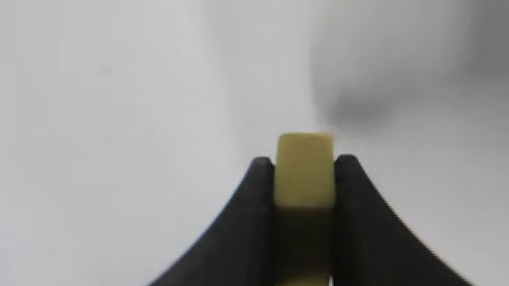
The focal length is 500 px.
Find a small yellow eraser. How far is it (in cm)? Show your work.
Position in the image: (306, 156)
Edge pixels: (276, 218), (332, 218)
Span in the image = 332 - 276 = 56 px
Real span ≈ 1.1 cm
Depth = focal length * real span / span in the image = 500 * 1.1 / 56 = 9.8 cm
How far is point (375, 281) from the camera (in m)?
0.071
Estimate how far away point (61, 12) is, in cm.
14.0
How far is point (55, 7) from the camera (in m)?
0.140
